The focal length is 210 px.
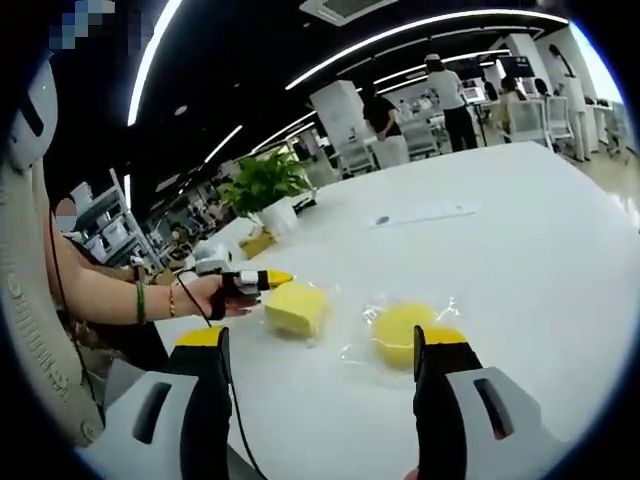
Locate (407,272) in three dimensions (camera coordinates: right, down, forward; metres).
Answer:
(0.152, 0.062, 0.347)

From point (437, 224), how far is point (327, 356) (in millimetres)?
355

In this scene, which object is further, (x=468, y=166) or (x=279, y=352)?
(x=468, y=166)

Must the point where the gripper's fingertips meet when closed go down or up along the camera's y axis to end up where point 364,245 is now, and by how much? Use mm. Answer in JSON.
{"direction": "up", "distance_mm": 36}

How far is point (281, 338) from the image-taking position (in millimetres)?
341

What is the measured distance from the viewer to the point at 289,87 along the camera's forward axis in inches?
146.51

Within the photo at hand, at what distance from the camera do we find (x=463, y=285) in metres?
0.258

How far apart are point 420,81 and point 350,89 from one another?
212.5 cm

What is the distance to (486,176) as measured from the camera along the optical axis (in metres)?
0.482

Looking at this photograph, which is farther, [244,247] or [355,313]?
[244,247]

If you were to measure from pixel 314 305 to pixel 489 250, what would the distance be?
1.045 feet

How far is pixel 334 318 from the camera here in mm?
334

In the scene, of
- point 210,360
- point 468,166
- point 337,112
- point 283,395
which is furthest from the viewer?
point 337,112

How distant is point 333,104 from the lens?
4656mm

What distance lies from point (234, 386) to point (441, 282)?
38.2 cm

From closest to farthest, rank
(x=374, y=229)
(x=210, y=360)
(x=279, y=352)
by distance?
1. (x=210, y=360)
2. (x=279, y=352)
3. (x=374, y=229)

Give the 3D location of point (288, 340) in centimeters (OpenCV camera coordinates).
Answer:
(-5.7, 17.9, 33.1)

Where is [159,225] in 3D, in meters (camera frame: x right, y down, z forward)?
(-4.380, -0.316, 4.482)

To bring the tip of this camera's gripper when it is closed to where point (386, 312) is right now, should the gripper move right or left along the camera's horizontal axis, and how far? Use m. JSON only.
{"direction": "right", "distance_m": 0.072}

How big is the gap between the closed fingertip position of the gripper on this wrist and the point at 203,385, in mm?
91

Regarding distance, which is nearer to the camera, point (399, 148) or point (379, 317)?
point (379, 317)

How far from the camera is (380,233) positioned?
50.9 centimetres

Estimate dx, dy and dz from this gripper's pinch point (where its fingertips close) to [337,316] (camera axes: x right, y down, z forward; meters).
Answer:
(0.016, 0.077, 0.207)

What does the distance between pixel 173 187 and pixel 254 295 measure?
20.084 feet

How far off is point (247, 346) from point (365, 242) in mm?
354

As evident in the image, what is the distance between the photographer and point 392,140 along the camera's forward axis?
2.290 m

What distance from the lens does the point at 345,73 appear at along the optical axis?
4.555 metres
